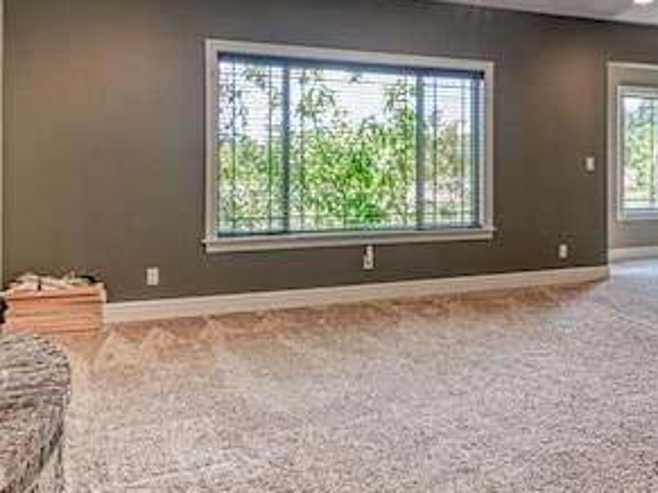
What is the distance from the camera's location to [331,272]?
20.8 ft

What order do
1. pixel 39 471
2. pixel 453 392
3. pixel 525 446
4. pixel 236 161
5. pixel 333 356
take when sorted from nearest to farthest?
1. pixel 39 471
2. pixel 525 446
3. pixel 453 392
4. pixel 333 356
5. pixel 236 161

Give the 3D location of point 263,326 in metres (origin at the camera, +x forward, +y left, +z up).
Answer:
(5.58, 0.44, -0.56)

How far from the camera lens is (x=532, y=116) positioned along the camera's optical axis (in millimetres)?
6807

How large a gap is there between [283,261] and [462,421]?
3.02m

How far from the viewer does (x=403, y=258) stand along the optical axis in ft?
21.5

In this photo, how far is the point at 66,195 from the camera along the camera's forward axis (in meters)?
5.74

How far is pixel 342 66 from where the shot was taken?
20.5 ft

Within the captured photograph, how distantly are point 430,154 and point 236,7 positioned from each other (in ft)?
6.81

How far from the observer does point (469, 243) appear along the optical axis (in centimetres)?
673

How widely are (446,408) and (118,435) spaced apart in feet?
4.81

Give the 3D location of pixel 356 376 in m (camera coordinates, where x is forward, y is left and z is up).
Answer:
(4.25, -0.17, -0.72)

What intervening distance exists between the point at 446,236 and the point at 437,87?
1365 millimetres

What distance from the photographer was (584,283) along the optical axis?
22.9ft

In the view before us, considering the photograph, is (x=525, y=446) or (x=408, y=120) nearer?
(x=525, y=446)

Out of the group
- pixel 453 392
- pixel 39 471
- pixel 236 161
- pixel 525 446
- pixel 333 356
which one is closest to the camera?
pixel 39 471

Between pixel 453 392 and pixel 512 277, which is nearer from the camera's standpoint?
pixel 453 392

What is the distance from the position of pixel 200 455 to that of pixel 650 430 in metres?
1.92

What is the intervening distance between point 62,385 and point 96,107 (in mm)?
3262

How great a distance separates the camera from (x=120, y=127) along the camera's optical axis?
5.79m

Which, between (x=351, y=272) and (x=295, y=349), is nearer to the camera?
(x=295, y=349)

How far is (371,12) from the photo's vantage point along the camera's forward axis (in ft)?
20.5

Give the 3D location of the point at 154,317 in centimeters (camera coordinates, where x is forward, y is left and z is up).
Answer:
(595, 125, -51)
